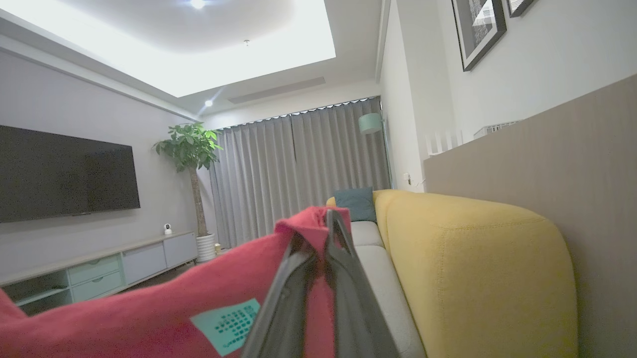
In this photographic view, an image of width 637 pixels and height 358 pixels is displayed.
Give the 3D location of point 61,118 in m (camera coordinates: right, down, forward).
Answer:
(-2.358, -0.744, 2.138)

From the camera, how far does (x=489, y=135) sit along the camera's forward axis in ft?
2.721

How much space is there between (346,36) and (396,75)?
0.866 metres

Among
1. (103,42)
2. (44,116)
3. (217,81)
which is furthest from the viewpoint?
(217,81)

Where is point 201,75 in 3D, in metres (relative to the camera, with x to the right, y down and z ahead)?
(-1.581, -1.671, 3.270)

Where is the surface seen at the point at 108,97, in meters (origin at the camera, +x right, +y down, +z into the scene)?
(-2.324, -1.125, 2.618)

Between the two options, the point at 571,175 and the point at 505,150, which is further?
the point at 505,150

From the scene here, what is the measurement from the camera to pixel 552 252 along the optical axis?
0.498 meters

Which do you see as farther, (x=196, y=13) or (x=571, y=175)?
(x=196, y=13)

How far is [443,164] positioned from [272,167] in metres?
3.111

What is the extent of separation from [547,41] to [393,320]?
3.656 ft

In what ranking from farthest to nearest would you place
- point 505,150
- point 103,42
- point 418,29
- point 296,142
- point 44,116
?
1. point 296,142
2. point 103,42
3. point 44,116
4. point 418,29
5. point 505,150

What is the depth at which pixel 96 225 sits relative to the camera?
2320 mm

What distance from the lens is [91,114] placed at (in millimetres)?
2421

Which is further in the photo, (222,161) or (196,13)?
(222,161)

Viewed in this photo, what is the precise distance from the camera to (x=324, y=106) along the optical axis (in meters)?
3.871

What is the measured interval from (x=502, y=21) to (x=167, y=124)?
12.505 feet

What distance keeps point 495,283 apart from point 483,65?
1289 millimetres

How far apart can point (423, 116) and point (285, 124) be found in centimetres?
264.5

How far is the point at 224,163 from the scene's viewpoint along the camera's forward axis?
4224 mm

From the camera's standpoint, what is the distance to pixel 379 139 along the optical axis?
3775 mm

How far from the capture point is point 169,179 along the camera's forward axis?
3.310 metres

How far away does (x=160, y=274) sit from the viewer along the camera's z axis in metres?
2.823
